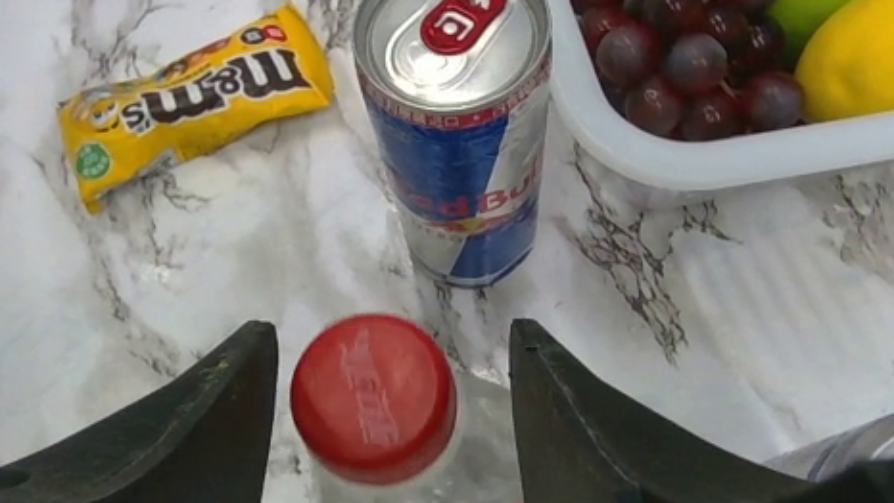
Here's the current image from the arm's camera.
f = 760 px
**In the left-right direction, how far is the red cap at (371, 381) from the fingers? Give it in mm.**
left by 3 millimeters

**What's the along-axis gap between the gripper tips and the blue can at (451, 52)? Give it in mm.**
78 millimeters

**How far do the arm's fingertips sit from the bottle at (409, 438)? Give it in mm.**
25 millimeters

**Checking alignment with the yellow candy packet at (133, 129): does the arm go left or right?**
left

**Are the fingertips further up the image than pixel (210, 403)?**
yes

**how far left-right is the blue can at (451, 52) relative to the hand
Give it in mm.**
right by 14 millimeters

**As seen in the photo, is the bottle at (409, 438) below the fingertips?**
yes

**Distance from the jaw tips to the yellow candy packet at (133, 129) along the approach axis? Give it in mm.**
159 millimeters

